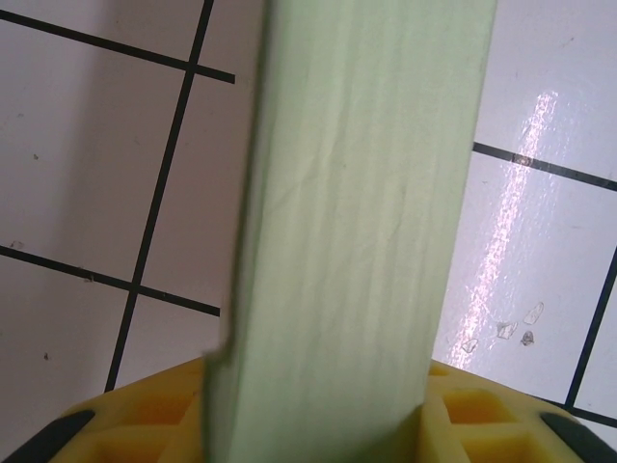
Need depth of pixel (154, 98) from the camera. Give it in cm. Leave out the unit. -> 16.4
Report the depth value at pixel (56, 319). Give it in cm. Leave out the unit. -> 17.0
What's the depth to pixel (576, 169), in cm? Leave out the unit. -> 16.3
